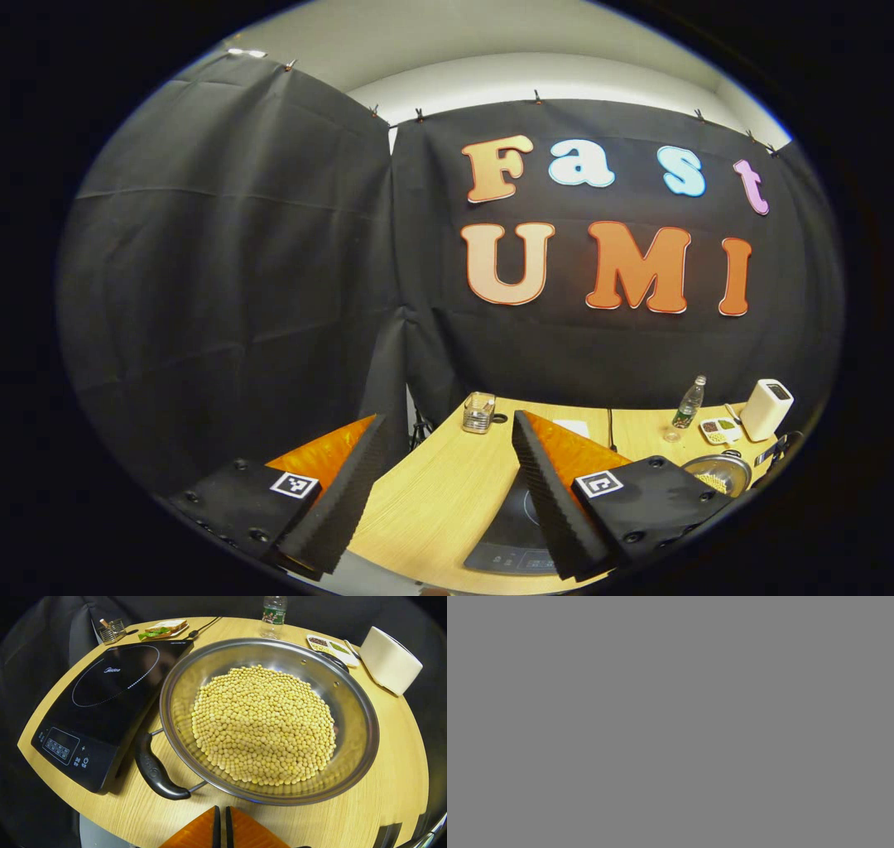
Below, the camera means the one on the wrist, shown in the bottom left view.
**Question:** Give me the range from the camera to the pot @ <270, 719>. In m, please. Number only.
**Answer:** 0.233

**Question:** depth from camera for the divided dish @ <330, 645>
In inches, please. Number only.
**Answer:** 15.8

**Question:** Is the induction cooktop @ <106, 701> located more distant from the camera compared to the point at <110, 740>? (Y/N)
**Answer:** Y

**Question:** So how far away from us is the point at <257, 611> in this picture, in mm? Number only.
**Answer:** 557

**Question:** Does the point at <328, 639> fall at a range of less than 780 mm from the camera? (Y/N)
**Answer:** Y

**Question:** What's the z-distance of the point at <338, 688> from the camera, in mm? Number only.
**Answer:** 213

